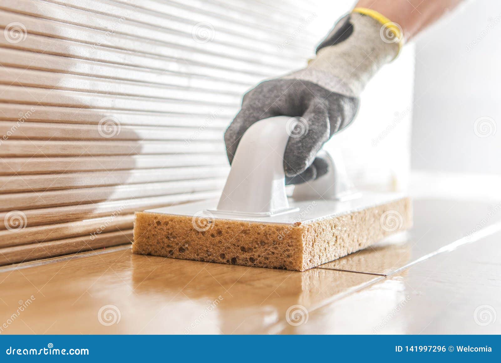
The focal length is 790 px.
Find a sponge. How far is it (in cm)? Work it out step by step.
Pixel: (268, 236)
Edges: (132, 246), (410, 224)
Apparent size = sqrt((410 - 132)**2 + (246 - 224)**2) = 279 px
Real size ~ 24.3 cm
Distance from the camera = focal length * real size / apparent size = 790 * 24.3 / 279 = 68.8 cm
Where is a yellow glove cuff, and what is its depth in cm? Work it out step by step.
Pixel: (389, 25)
Edges: (355, 7), (403, 42)
Apparent size = sqrt((403 - 355)**2 + (42 - 7)**2) = 59 px
Real size ~ 5.7 cm
Distance from the camera = focal length * real size / apparent size = 790 * 5.7 / 59 = 76.3 cm
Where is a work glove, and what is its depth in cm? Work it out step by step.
Pixel: (320, 91)
Edges: (230, 163), (388, 20)
Apparent size = sqrt((388 - 230)**2 + (163 - 20)**2) = 213 px
Real size ~ 19.8 cm
Distance from the camera = focal length * real size / apparent size = 790 * 19.8 / 213 = 73.4 cm
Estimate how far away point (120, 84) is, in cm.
75.8
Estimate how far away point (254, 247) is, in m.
0.667
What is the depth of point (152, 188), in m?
0.805
